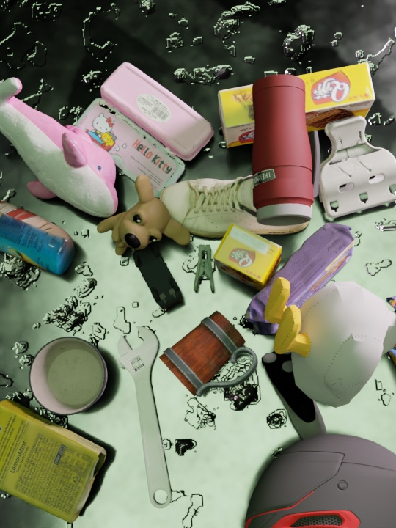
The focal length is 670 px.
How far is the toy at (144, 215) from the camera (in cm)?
103.4
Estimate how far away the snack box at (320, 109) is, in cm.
105.5
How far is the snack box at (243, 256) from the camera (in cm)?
101.5
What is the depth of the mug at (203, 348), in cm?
99.7
